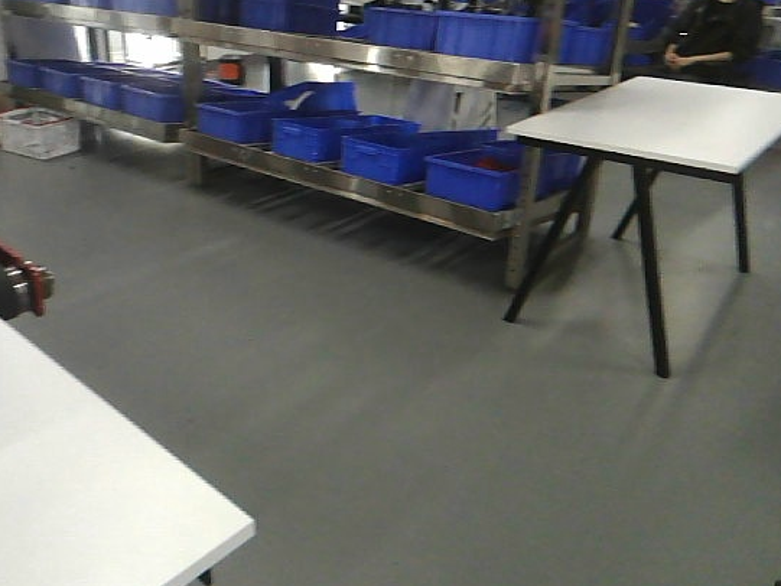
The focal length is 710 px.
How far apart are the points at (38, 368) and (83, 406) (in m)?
0.128
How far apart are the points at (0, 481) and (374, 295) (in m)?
2.036
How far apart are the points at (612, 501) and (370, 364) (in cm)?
91.2
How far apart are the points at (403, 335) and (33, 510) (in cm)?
193.1
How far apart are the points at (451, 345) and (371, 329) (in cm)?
30.0
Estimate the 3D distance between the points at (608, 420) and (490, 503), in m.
0.617
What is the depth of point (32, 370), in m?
1.039
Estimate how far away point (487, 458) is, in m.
1.969
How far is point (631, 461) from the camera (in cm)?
196.0
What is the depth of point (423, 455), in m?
1.959
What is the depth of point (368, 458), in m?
1.952
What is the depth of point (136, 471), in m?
0.840
